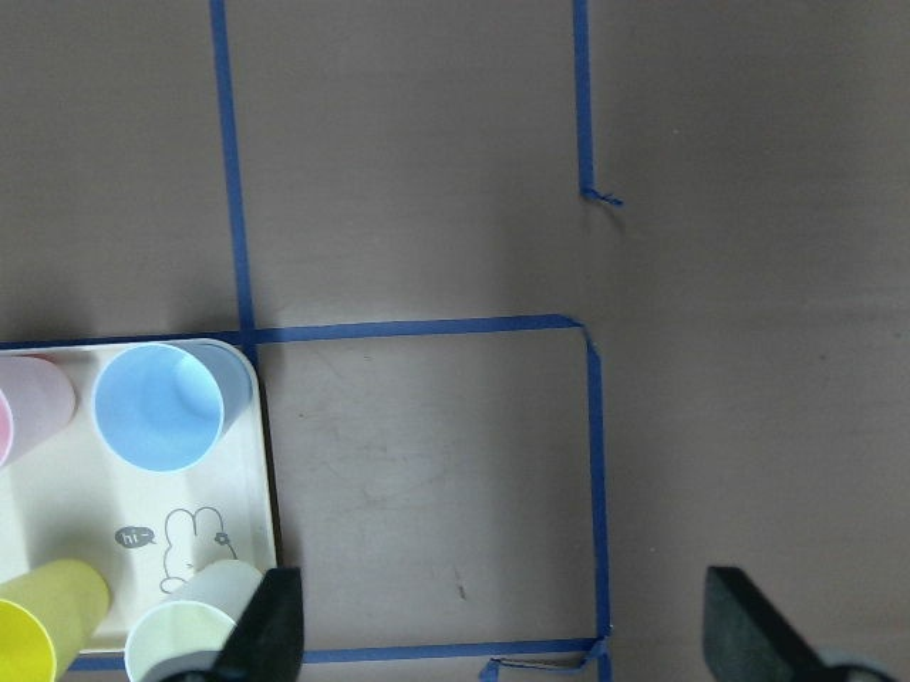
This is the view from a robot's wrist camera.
As the wrist camera sees it, which direction, left or right, brings the gripper toward contact with the white cup @ (178, 635)?
Answer: left
If the camera image were accidentally flipped horizontally twice, which side of the gripper would the white cup @ (178, 635) be on, right or left?
Answer: left
